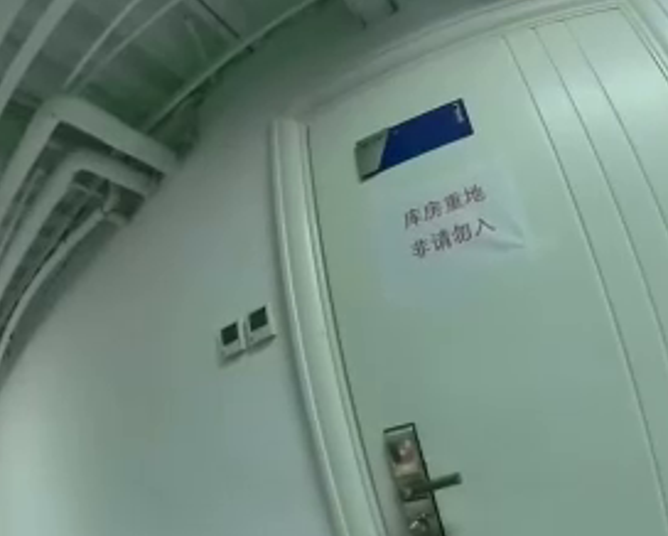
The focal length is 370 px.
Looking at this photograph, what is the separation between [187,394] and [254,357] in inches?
11.71

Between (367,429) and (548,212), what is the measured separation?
0.57 m

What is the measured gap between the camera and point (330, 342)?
83.9 centimetres

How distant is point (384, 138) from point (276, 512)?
3.043 ft

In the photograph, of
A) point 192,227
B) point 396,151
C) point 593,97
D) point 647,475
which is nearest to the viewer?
point 647,475

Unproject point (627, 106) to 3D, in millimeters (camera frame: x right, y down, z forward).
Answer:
(555, -385, 620)

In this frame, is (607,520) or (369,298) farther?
(369,298)

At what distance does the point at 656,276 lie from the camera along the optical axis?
489 mm

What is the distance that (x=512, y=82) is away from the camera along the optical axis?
79.1 centimetres

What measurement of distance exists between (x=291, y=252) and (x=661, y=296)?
816 millimetres

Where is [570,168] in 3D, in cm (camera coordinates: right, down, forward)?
(43.8, -22.5, 64.8)

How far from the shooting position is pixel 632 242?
53.5 centimetres

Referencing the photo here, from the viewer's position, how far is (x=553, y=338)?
56.6 cm

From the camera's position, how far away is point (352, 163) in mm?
962

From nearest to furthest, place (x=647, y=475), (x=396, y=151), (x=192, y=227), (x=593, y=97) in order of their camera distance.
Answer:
1. (x=647, y=475)
2. (x=593, y=97)
3. (x=396, y=151)
4. (x=192, y=227)

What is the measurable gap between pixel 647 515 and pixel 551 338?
0.37 meters

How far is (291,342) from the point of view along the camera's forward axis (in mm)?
909

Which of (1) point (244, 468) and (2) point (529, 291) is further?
(1) point (244, 468)

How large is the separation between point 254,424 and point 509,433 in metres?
0.63

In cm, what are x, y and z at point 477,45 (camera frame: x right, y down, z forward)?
(30.5, -58.0, 88.4)

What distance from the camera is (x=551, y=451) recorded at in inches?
19.83

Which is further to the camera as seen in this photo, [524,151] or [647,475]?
[524,151]

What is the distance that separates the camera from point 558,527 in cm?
45.0
